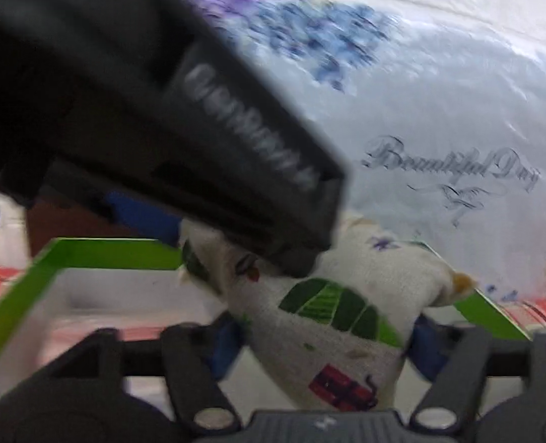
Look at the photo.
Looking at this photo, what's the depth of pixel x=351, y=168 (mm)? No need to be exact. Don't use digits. Two hundred seventy-eight millimetres.
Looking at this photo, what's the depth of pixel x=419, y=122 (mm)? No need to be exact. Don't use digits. Two hundred sixty-six millimetres.
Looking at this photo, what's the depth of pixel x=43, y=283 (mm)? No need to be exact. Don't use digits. Two hundred fourteen millimetres.
